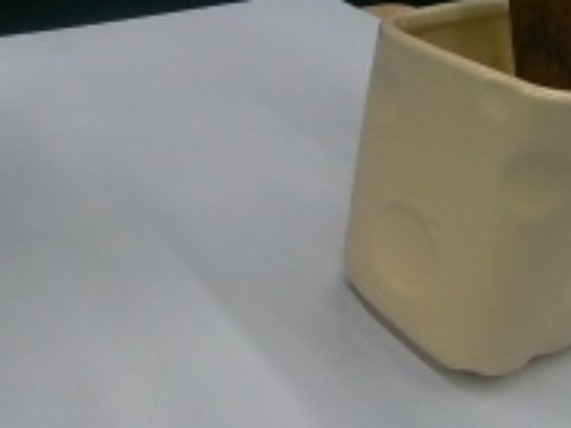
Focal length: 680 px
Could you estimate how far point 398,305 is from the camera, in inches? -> approximately 10 inches
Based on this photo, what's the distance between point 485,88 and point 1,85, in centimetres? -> approximately 34 centimetres
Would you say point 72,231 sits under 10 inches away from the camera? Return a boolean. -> false
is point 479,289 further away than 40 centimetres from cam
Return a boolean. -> false
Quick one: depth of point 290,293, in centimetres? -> approximately 28 centimetres
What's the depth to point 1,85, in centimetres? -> approximately 43 centimetres
